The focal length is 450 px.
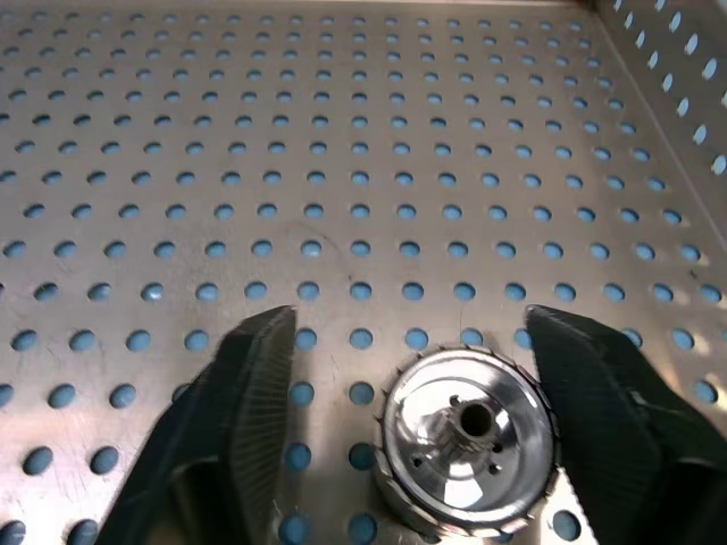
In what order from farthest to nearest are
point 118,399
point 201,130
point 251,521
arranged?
1. point 201,130
2. point 118,399
3. point 251,521

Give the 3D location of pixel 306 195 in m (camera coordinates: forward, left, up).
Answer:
(0.165, 0.017, 0.027)

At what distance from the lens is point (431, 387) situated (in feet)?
0.331

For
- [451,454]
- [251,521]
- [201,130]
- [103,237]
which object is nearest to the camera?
[251,521]

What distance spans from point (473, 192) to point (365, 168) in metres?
0.042

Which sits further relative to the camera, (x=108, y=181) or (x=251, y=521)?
(x=108, y=181)

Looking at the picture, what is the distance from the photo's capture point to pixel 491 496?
0.287 feet

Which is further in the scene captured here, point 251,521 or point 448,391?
point 448,391

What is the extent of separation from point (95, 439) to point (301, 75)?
0.165 m

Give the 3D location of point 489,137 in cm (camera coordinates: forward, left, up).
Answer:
(18.5, -5.6, 5.5)

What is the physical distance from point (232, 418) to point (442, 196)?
0.124 m

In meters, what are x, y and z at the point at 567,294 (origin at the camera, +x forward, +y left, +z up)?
(0.146, -0.070, -0.008)

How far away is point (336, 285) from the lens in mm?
144

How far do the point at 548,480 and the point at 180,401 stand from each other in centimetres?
6.9

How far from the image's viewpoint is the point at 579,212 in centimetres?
16.6

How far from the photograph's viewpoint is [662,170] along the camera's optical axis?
0.177 m

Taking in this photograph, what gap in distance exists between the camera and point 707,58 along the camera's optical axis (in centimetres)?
17.2

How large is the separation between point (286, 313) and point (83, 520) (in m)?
0.069

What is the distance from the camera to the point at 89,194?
0.534 feet

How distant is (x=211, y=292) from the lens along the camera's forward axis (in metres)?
0.142

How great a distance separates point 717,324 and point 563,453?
0.304ft

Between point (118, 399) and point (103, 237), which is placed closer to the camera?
point (118, 399)

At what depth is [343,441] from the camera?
118mm
